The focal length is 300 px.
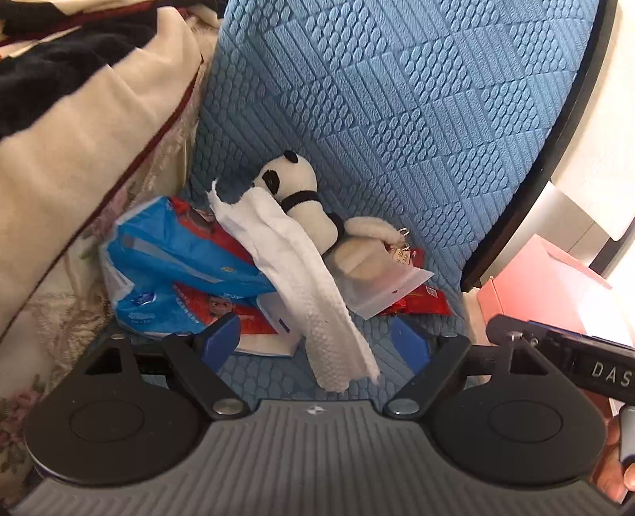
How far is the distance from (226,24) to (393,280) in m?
0.285

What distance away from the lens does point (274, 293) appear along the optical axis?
20.7cm

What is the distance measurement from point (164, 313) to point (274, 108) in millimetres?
208

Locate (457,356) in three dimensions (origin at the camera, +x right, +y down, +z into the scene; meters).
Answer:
(0.044, 0.033, 0.083)

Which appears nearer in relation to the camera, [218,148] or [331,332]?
[331,332]

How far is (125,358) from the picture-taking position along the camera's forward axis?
0.238 feet

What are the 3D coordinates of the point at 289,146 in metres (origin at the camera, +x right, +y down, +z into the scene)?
(-0.028, -0.105, 0.292)

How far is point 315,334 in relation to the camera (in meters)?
0.199

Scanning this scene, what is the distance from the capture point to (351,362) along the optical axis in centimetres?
19.5

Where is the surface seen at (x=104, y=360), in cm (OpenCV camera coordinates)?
(-6.8, 3.5, 7.3)

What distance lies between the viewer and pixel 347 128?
27.7cm

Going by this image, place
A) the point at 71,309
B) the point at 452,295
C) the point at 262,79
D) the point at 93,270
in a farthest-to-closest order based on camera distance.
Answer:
the point at 452,295
the point at 262,79
the point at 93,270
the point at 71,309

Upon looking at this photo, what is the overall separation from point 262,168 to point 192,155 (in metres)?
0.078

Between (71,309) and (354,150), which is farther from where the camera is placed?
(354,150)

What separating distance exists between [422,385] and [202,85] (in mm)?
288

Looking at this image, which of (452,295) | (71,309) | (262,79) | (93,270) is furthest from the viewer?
(452,295)

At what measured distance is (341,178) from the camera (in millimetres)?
316

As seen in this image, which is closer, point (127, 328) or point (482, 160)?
point (127, 328)

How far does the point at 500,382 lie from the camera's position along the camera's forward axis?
6.2 centimetres

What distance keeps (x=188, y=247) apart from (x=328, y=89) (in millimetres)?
187

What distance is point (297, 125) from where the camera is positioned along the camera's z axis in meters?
0.278

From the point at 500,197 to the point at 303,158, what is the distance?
0.223 m

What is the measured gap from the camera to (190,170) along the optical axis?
0.293 metres
